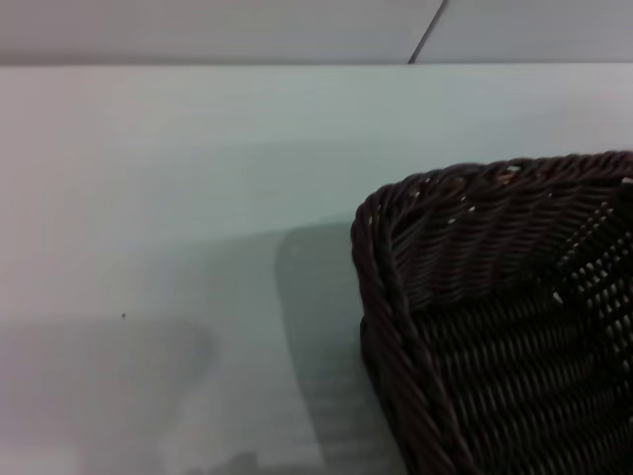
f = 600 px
Q1. depth of the surface at x=296, y=151
In cm, please.
A1. about 49.6 cm

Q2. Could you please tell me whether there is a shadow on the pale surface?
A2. Yes, there is.

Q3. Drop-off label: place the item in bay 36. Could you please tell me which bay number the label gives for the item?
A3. The label gives bay 36.

Q4. Estimate how far from the lens the surface at x=242, y=399 is. In cm, please.
A4. about 38.0 cm

Q5. Work out how far the surface at x=197, y=379 is from the camera's viewpoint. In cm, please.
A5. about 38.0 cm

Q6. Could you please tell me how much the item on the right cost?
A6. Sorry, the photo can't show its price.

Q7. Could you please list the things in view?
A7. A dark woven basket and a pale surface.

